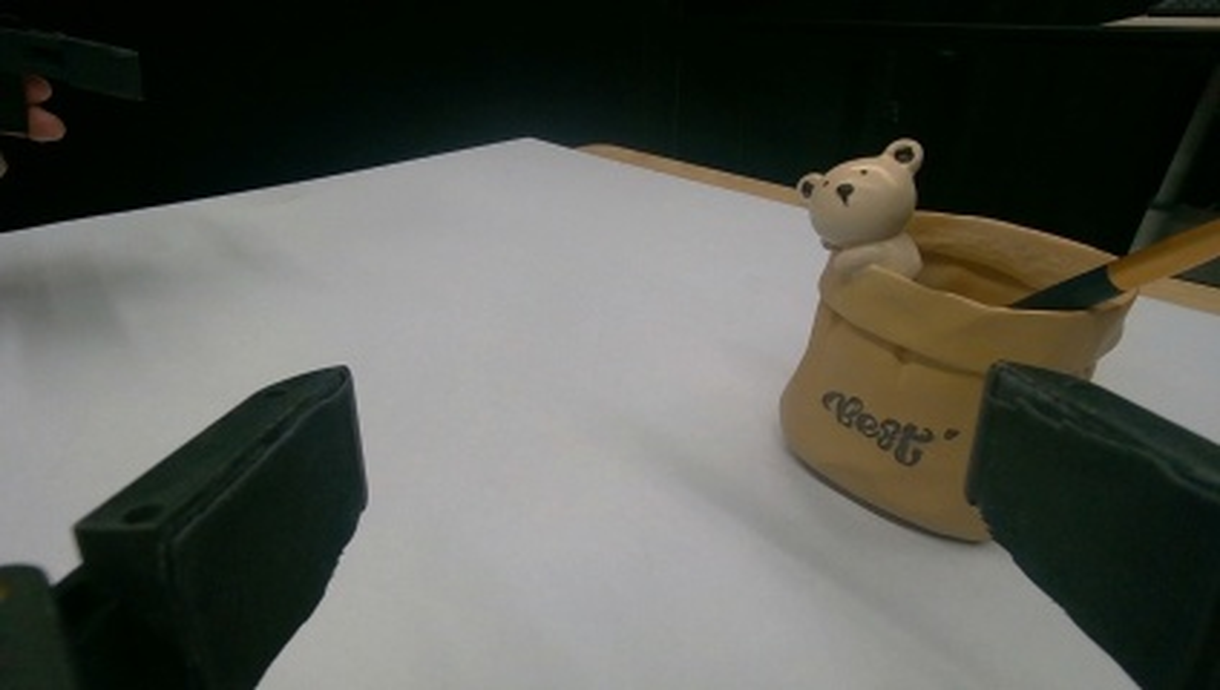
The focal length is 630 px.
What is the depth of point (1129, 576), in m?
0.064
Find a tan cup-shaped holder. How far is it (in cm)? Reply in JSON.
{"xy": [913, 337], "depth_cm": 16.4}
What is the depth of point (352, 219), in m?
0.449
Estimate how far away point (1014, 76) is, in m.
1.505
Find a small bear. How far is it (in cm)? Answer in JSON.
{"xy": [858, 196], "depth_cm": 16.6}
